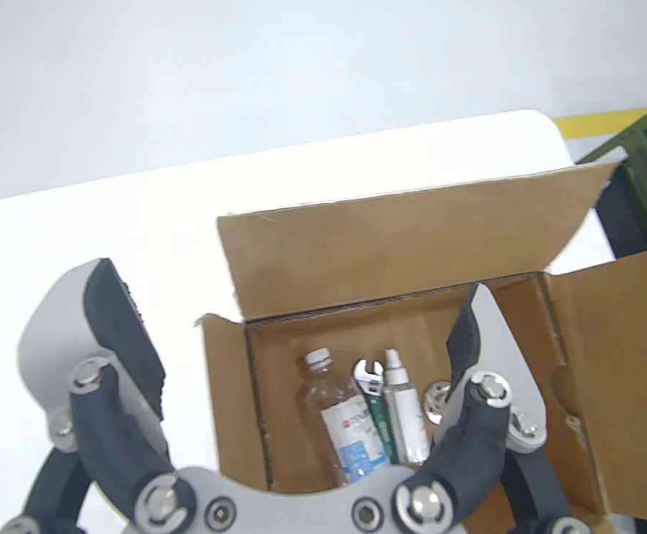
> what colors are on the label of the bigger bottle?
white and blue with some reddish print
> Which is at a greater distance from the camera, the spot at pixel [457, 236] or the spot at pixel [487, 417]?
the spot at pixel [457, 236]
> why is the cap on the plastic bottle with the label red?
the cap on that bottle is actually white, not red.
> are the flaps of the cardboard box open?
yes, the box's flaps are folded open.
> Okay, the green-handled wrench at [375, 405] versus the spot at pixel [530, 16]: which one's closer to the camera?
the green-handled wrench at [375, 405]
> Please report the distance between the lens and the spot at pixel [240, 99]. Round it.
123 cm
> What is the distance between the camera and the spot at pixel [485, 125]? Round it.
59 cm
